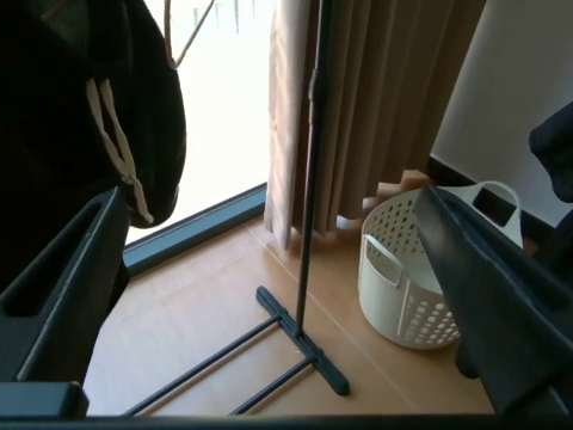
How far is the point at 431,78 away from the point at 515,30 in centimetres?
27.7

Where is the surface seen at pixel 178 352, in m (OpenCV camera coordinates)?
(-0.331, 0.419, 1.159)

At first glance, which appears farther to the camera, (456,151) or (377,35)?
(456,151)

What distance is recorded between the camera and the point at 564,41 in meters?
1.24

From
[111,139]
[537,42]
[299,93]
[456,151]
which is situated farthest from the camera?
[456,151]

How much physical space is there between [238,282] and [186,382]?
373 millimetres

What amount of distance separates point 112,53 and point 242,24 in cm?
81.0

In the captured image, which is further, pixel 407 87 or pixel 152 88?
pixel 407 87

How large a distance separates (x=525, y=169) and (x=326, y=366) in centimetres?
99.6

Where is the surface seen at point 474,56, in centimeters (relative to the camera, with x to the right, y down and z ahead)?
(65.8, -56.1, 146.2)

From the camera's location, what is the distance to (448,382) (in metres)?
1.15

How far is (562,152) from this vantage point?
1.779 feet

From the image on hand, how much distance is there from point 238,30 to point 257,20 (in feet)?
0.23

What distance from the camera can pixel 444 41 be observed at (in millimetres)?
1404

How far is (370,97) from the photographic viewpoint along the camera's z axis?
3.945 ft

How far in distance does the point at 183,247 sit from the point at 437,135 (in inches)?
44.07

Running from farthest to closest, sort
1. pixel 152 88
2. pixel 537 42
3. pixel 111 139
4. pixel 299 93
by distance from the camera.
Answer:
1. pixel 537 42
2. pixel 299 93
3. pixel 152 88
4. pixel 111 139

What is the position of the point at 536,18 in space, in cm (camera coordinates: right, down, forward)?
(75.3, -59.7, 127.4)

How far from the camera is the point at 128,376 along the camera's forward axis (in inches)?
43.28

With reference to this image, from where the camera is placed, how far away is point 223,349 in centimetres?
115.9

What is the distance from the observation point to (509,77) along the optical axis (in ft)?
4.59

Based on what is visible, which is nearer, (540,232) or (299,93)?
(299,93)

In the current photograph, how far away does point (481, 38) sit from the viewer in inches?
55.93
